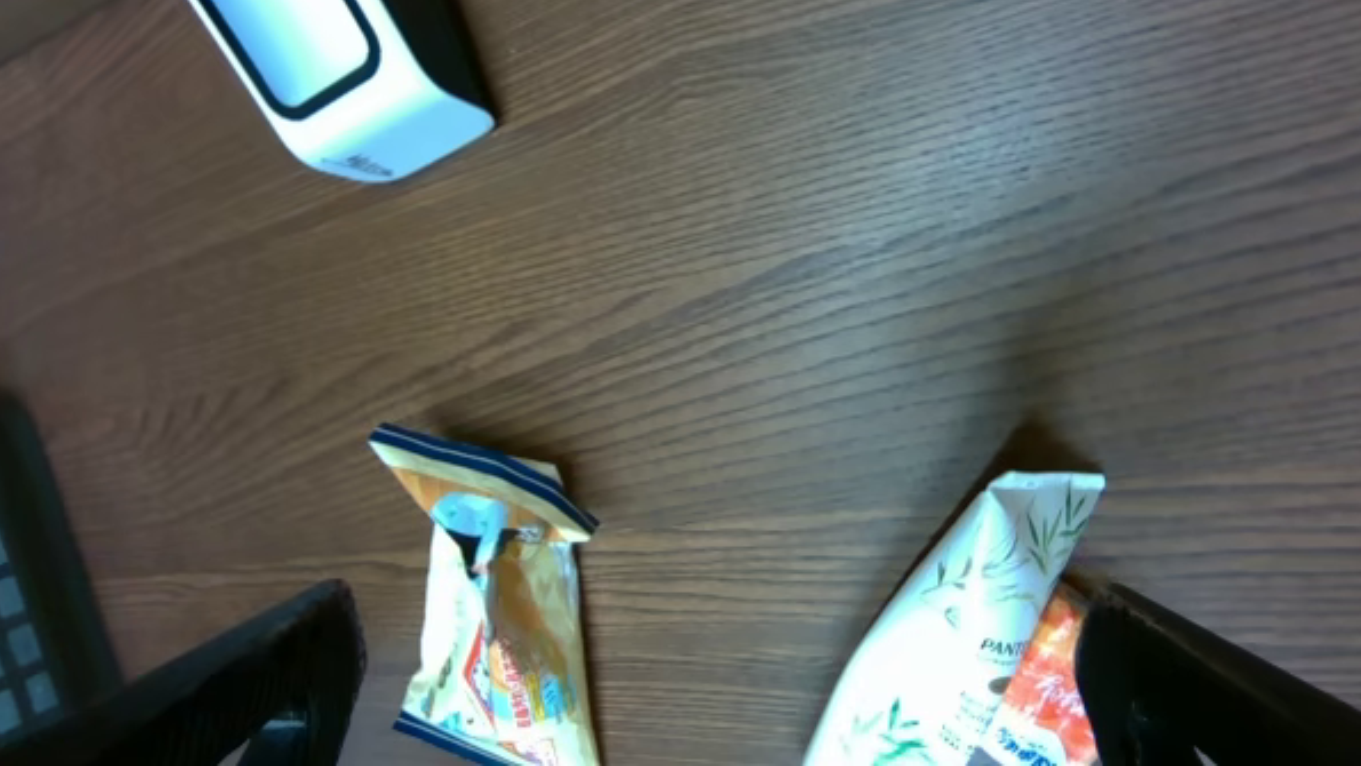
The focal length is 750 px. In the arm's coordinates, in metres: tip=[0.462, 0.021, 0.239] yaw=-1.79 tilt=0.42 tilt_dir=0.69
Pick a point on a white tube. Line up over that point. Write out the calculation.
White tube: pixel (964, 627)
Where the gripper would land: (908, 342)
Error right in the image ≈ 0.031 m
Error up in the image ≈ -0.101 m
Image right, in the arm's axes = (cos(yaw), sin(yaw)) = (cos(-1.79), sin(-1.79)) = (-0.217, -0.976)
Image up, in the arm's axes = (-sin(yaw), cos(yaw)) = (0.976, -0.217)
Move = error right × image right + error up × image up = 0.031 × (-0.217, -0.976) + (-0.101) × (0.976, -0.217) = (-0.105, -0.008) m
Target = tip + move = (0.462, 0.021) + (-0.105, -0.008) = (0.357, 0.013) m
Length of the move = √((-0.105)² + (-0.008)²) = 0.105 m
Lined up to begin with (within 0.02 m)? 0.105 ≥ 0.02, so no
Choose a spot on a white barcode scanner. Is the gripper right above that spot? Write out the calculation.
White barcode scanner: pixel (323, 46)
Where the gripper would land: (908, 342)
Error right in the image ≈ -0.246 m
Error up in the image ≈ 0.125 m
Image right, in the arm's axes = (cos(yaw), sin(yaw)) = (cos(-1.79), sin(-1.79)) = (-0.217, -0.976)
Image up, in the arm's axes = (-sin(yaw), cos(yaw)) = (0.976, -0.217)
Move = error right × image right + error up × image up = -0.246 × (-0.217, -0.976) + 0.125 × (0.976, -0.217) = (0.175, 0.213) m
Target = tip + move = (0.462, 0.021) + (0.175, 0.213) = (0.637, 0.234) m
Length of the move = √(0.175² + 0.213²) = 0.276 m
Lined up (within 0.02 m)? 0.276 ≥ 0.02, so no
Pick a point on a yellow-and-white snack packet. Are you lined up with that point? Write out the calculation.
Yellow-and-white snack packet: pixel (499, 616)
Where the gripper would land: (908, 342)
Error right in the image ≈ -0.181 m
Error up in the image ≈ -0.137 m
Image right, in the arm's axes = (cos(yaw), sin(yaw)) = (cos(-1.79), sin(-1.79)) = (-0.217, -0.976)
Image up, in the arm's axes = (-sin(yaw), cos(yaw)) = (0.976, -0.217)
Move = error right × image right + error up × image up = -0.181 × (-0.217, -0.976) + (-0.137) × (0.976, -0.217) = (-0.094, 0.206) m
Target = tip + move = (0.462, 0.021) + (-0.094, 0.206) = (0.368, 0.227) m
Length of the move = √((-0.094)² + 0.206²) = 0.226 m
Lined up (within 0.02 m)? 0.226 ≥ 0.02, so no
